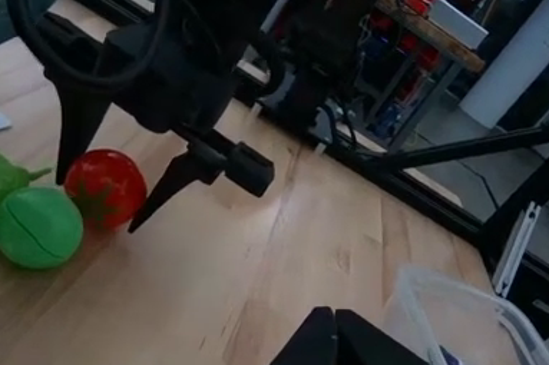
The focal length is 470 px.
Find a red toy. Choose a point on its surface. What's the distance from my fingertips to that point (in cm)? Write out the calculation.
Where the fingertips would meet: at (335, 334), depth ≈ 11.0 cm
Red toy: at (106, 183), depth ≈ 31.2 cm
Forward = object depth − fingertip depth = 31.2 − 11.0 = 20.2 cm
Right of the fingertips ≈ -13.6 cm
Down from the fingertips ≈ -6.6 cm
Total distance = √(forward² + right² + down²) = √(20.2² + (-13.6)² + (-6.6)²) = 25.2 cm
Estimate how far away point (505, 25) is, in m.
4.793
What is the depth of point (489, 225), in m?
0.745
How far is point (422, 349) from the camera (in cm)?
34.2
